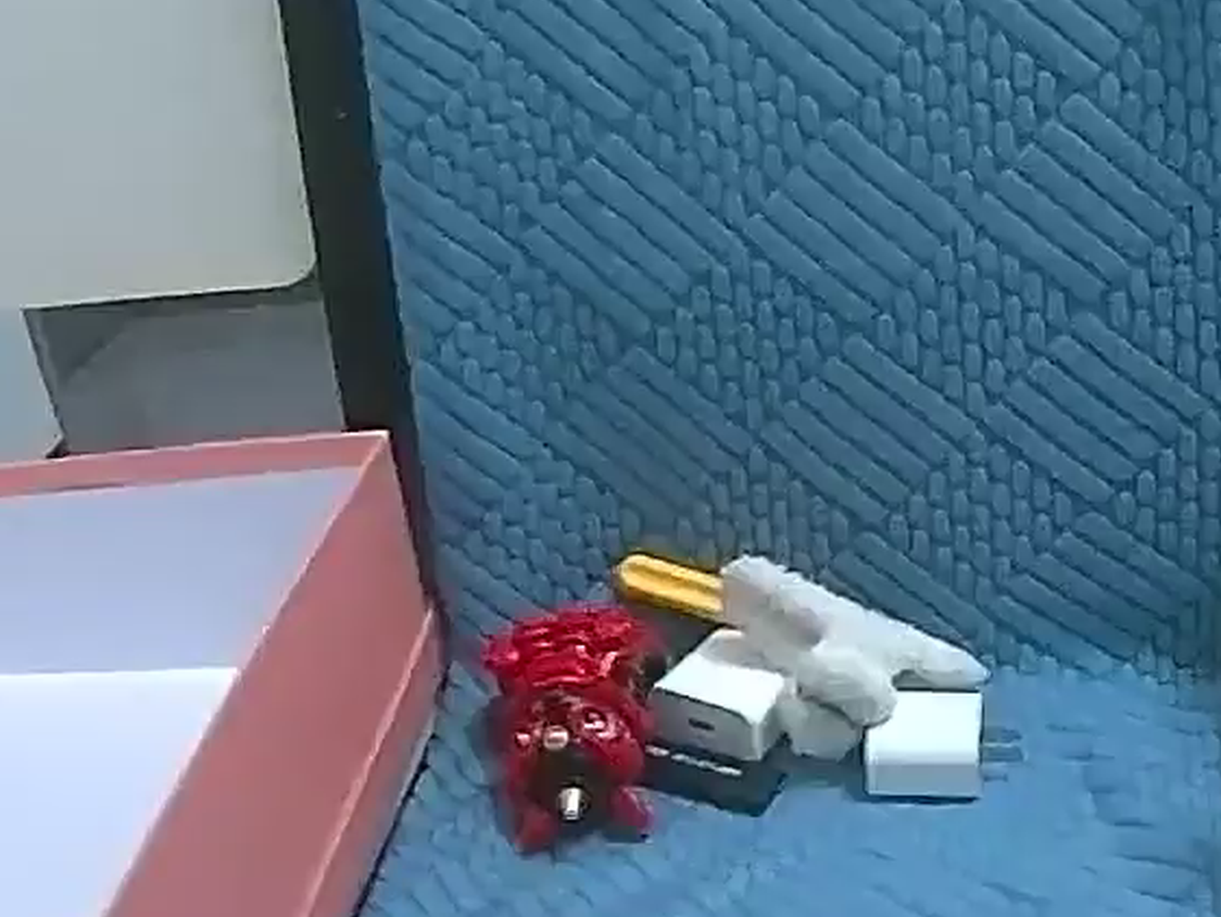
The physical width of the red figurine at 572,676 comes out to 6 cm.
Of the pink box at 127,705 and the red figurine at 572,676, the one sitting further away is the pink box.
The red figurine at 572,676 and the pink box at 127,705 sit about 25 cm from each other.
